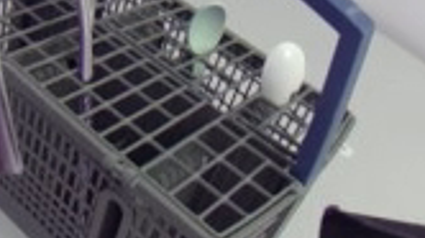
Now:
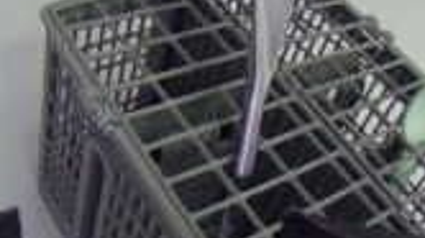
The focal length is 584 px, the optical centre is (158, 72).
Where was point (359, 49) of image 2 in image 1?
[155, 4]
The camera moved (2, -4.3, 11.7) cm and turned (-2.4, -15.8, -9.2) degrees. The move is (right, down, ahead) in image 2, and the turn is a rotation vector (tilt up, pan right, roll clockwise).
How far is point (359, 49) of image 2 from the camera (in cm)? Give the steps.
Same point in image 1: (155, 4)
Lens distortion: too large to triangulate
Estimated depth ≈ 24.9 cm
